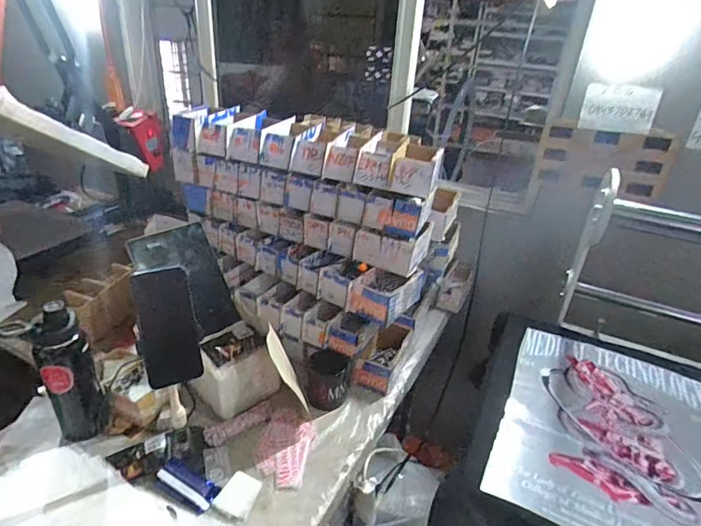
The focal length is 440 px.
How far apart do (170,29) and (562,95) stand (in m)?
1.507

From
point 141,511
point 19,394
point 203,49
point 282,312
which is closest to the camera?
point 141,511

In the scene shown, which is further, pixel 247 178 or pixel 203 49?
pixel 203 49

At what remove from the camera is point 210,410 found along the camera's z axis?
0.932m

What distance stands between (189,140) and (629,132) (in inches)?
42.21

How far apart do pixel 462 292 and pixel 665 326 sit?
50.7cm

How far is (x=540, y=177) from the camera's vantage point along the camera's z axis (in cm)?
125.0

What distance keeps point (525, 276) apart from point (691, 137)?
57.8 cm

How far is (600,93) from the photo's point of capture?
1.087 meters

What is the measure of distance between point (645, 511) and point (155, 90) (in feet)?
6.713

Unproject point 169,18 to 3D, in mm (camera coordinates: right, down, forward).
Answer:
(-714, -968, 1741)

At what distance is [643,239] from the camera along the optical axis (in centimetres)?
88.5

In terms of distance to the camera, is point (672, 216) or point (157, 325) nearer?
point (157, 325)

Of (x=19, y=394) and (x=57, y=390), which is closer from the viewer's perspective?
(x=57, y=390)

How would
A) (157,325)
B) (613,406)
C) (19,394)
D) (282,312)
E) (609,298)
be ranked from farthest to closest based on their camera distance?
(19,394)
(609,298)
(282,312)
(613,406)
(157,325)

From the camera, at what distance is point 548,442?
74.6 centimetres

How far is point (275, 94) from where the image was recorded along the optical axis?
83.74 inches

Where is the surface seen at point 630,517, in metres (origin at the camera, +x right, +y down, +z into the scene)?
(0.400, 0.364, 0.629)

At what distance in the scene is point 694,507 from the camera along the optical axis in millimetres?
655

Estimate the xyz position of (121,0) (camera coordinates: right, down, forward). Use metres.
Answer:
(-0.856, -0.981, 1.649)

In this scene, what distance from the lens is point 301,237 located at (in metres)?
1.058

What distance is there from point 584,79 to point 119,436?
51.58 inches

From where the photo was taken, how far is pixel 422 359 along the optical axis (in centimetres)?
115.4
